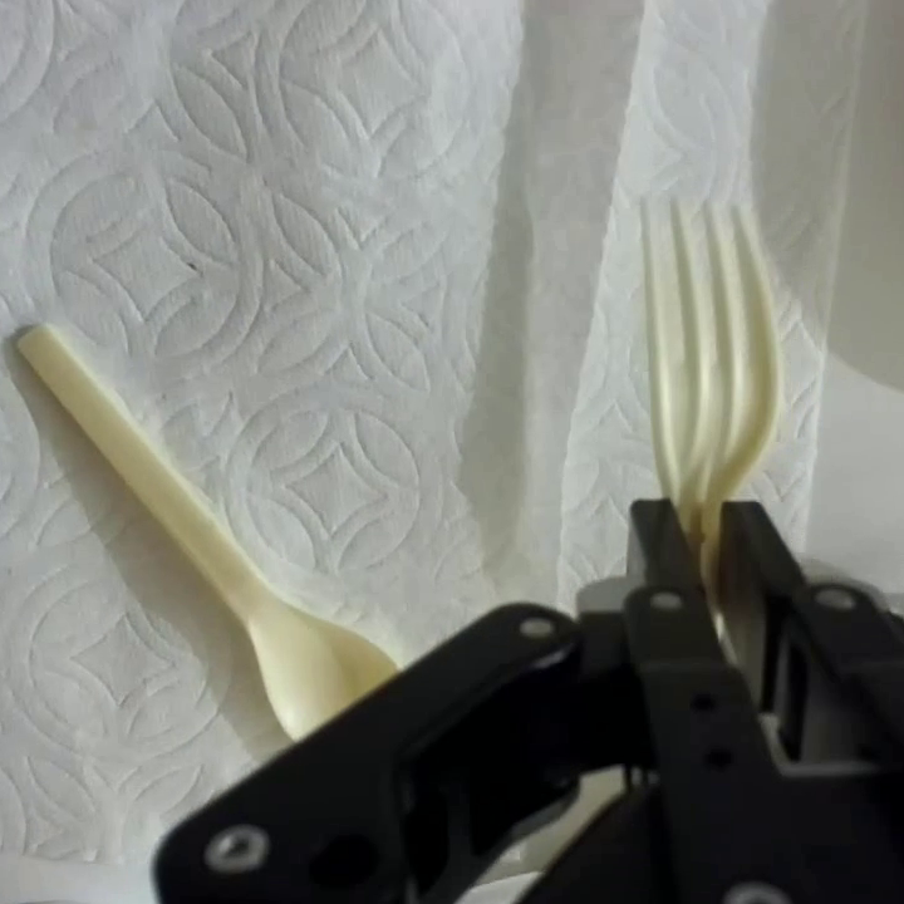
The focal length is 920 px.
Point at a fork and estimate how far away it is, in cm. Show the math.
Location: (711, 303)
Edge pixels: (650, 400), (779, 393)
Span in the image = √((779 - 650)² + (400 - 393)²) = 129 px
Real span ≈ 2.4 cm
Depth = focal length × real span / span in the image = 920 × 2.4 / 129 = 17.1 cm
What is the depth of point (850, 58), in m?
0.250
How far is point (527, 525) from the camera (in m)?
0.266
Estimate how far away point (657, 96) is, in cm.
24.4
